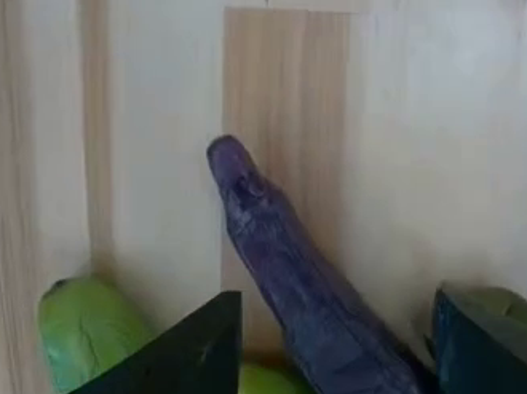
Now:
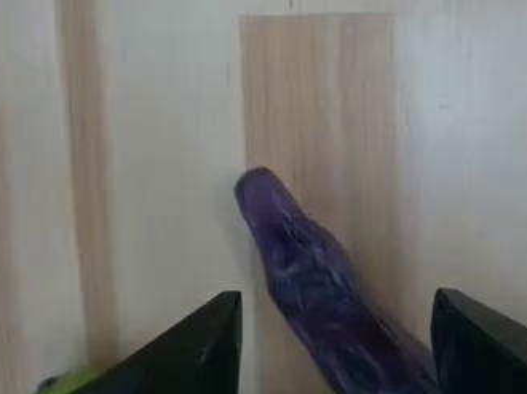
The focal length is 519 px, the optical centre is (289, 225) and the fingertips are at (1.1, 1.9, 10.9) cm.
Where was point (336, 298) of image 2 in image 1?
[278, 238]
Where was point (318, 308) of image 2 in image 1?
[263, 244]
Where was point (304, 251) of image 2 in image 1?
[255, 203]
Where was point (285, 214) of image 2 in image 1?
[243, 174]
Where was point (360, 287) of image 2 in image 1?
[299, 233]
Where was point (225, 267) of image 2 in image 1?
[199, 205]
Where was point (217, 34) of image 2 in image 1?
[205, 19]
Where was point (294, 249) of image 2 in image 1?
[248, 201]
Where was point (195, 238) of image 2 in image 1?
[177, 181]
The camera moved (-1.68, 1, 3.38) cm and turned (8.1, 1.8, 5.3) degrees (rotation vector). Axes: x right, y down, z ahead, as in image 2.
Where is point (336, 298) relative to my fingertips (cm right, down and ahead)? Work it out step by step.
In image 1: (278, 238)
Lens distortion: small
Corrected for the turn = (278, 238) rotated by (-8.1, -1.8, -5.3) degrees = (266, 314)
Parallax in x = 266 − 336 = -70 px
Pixels from centre = 266 − 289 = -23 px
Depth = (focal length × move right − pixels from centre × move ahead) ÷ parallax = (519 × (-1.68) − (-23) × 3.38) ÷ (-70) = (-871.92 − (-77.74)) ÷ (-70) = -794.18 ÷ (-70) = 11.3 cm
Right of the camera = (x − centre x) × depth ÷ focal length = (336 − 289) × 11.3 ÷ 519 = 1.0 cm
Down from the camera = (y − centre y) × depth ÷ focal length = (298 − 225) × 11.3 ÷ 519 = 1.6 cm
From the fingertips = (right, down, depth) − fingertips = (1.0, 1.6, 11.3) − (1.1, 1.9, 10.9) = (-0.1, -0.3, 0.4) cm
Between the fingers? yes
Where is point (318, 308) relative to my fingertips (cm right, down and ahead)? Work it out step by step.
In image 1: (263, 244)
Lens distortion: small
Corrected for the turn = (263, 244) rotated by (-8.1, -1.8, -5.3) degrees = (251, 322)
Parallax in x = 251 − 318 = -67 px
Pixels from centre = 251 − 289 = -38 px
Depth = (focal length × move right − pixels from centre × move ahead) ÷ parallax = (519 × (-1.68) − (-38) × 3.38) ÷ (-67) = (-871.92 − (-128.44)) ÷ (-67) = -743.48 ÷ (-67) = 11.1 cm
Right of the camera = (x − centre x) × depth ÷ focal length = (318 − 289) × 11.1 ÷ 519 = 0.6 cm
Down from the camera = (y − centre y) × depth ÷ focal length = (308 − 225) × 11.1 ÷ 519 = 1.8 cm
From the fingertips = (right, down, depth) − fingertips = (0.6, 1.8, 11.1) − (1.1, 1.9, 10.9) = (-0.5, -0.1, 0.2) cm
Between the fingers? yes
